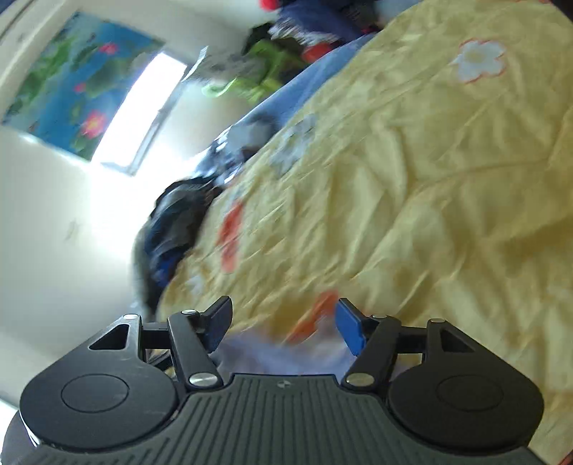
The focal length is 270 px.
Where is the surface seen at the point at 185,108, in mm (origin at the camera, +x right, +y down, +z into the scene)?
(-791, -1081, 1881)

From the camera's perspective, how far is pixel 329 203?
247 mm

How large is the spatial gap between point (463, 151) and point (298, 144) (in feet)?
0.807

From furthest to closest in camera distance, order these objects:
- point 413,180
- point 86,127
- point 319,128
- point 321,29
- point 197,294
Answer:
1. point 86,127
2. point 321,29
3. point 197,294
4. point 319,128
5. point 413,180

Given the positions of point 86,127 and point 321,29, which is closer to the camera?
point 321,29

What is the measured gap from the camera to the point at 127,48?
4.980 ft

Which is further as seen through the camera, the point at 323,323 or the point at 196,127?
the point at 196,127

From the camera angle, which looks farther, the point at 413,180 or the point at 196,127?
the point at 196,127

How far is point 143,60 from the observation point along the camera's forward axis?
1.614 m

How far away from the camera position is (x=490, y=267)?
0.107 meters

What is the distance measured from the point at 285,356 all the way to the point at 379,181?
0.539ft

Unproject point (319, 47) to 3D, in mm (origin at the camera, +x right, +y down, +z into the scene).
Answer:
(173, -922, 1017)

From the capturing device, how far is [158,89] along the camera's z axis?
5.770 ft

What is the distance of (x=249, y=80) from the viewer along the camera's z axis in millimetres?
1540

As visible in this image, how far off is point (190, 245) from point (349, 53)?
1.797ft

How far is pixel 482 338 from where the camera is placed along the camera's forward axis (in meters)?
0.098

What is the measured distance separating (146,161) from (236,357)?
1.997 metres

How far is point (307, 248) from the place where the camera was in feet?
0.827

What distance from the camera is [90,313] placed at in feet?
5.670

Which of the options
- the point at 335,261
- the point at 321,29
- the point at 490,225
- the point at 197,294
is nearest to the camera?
the point at 490,225

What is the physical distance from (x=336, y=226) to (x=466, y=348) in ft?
0.557

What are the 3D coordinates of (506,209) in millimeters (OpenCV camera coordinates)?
(121, -17, 106)

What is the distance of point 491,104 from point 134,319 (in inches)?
9.19
